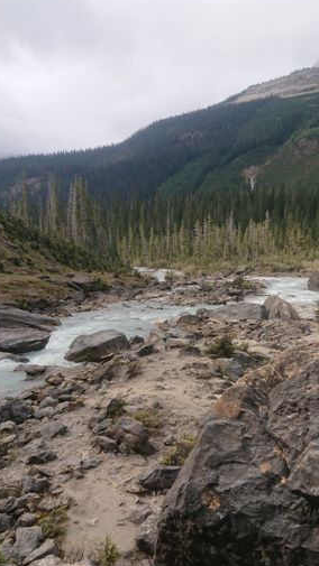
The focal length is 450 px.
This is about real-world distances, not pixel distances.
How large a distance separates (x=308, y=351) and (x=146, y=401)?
8760 mm

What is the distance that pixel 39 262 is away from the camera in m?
54.4

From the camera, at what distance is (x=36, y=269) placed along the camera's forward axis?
51.2 metres

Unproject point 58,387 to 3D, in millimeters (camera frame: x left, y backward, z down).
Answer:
(3554, -15818, 3711)

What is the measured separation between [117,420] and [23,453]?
2.45 metres

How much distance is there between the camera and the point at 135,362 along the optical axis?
17210mm

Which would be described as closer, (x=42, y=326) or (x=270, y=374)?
(x=270, y=374)

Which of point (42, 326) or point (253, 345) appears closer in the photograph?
point (253, 345)

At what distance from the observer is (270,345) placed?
22.1m

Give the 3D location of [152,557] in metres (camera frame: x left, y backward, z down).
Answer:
(0.12, -6.76, 4.30)

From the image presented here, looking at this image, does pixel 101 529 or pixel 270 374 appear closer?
pixel 270 374

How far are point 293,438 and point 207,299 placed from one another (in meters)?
39.4

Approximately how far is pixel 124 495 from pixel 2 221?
185 feet

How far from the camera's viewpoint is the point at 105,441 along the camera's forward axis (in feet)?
34.5

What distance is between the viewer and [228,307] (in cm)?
3305

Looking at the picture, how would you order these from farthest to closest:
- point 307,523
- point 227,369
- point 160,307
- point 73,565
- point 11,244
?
point 11,244 → point 160,307 → point 227,369 → point 73,565 → point 307,523

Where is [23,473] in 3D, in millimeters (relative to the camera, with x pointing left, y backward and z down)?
(2973, -9632, 4165)

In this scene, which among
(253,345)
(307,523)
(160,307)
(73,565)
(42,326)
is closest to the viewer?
(307,523)

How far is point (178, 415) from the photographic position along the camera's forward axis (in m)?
12.1

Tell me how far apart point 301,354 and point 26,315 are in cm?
2614

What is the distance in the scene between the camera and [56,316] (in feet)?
117

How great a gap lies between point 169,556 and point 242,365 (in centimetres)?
1356

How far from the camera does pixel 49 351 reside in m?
24.4
